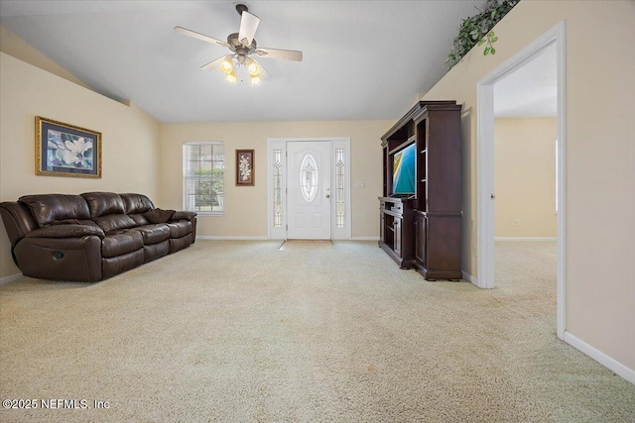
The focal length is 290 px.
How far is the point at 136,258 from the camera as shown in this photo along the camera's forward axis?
11.7ft

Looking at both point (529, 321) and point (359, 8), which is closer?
point (529, 321)

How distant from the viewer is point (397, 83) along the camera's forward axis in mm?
4539

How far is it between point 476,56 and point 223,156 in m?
4.82

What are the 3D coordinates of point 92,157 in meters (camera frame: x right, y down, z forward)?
(-3.42, -0.83, 4.36)

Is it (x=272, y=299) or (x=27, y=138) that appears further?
(x=27, y=138)

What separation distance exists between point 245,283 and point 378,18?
131 inches

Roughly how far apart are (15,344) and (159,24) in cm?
356

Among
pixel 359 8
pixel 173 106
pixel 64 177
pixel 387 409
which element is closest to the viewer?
pixel 387 409

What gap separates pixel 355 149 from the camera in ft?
19.4

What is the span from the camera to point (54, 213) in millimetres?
3305

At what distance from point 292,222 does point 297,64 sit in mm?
3045

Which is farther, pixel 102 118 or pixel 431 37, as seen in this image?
pixel 102 118

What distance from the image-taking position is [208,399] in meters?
1.28

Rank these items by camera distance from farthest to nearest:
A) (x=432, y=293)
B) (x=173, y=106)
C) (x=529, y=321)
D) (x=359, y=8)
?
1. (x=173, y=106)
2. (x=359, y=8)
3. (x=432, y=293)
4. (x=529, y=321)

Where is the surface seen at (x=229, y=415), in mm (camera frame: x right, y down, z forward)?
(-364, 848, 1186)

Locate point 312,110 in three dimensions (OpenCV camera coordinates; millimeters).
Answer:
(-104, -1936, 5469)

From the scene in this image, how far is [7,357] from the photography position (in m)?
1.63

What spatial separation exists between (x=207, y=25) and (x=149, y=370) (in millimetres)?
3657

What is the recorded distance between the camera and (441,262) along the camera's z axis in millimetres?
3041

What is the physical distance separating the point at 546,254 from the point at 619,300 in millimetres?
3570

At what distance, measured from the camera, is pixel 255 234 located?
604cm

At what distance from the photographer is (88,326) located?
2.03m
